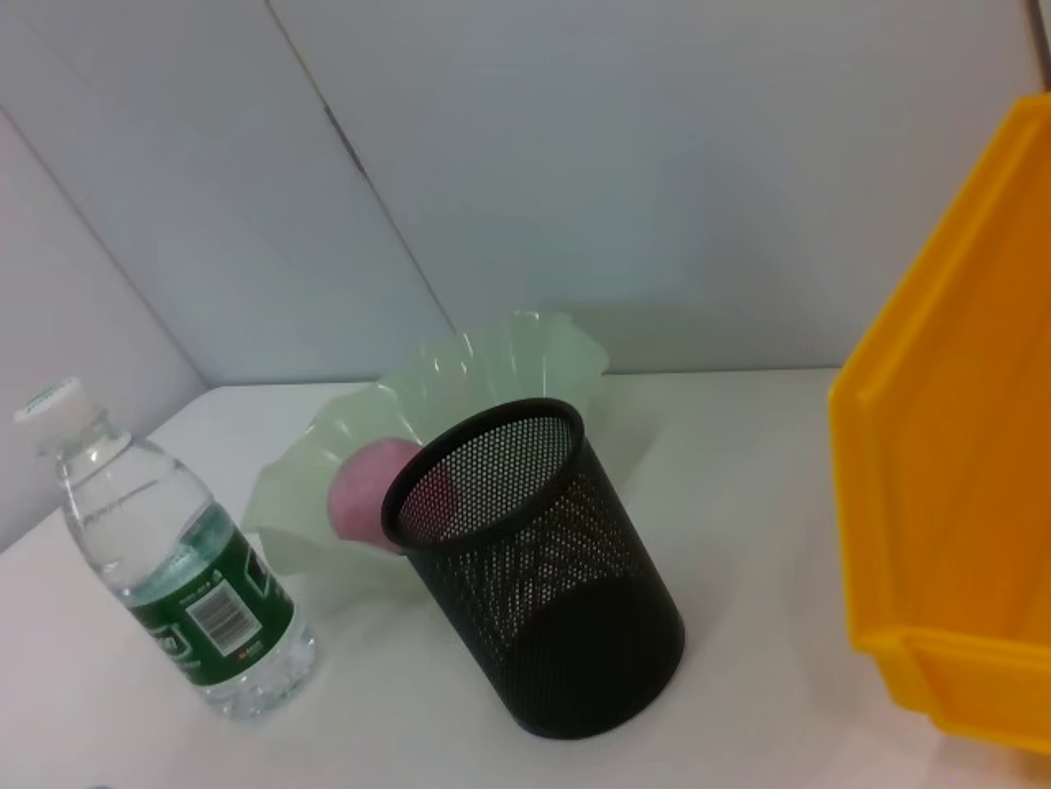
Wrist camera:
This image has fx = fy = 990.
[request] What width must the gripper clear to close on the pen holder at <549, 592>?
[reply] 8 centimetres
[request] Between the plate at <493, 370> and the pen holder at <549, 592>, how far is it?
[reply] 27 centimetres
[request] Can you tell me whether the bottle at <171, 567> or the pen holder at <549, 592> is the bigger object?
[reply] the bottle
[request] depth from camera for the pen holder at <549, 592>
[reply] 34 centimetres
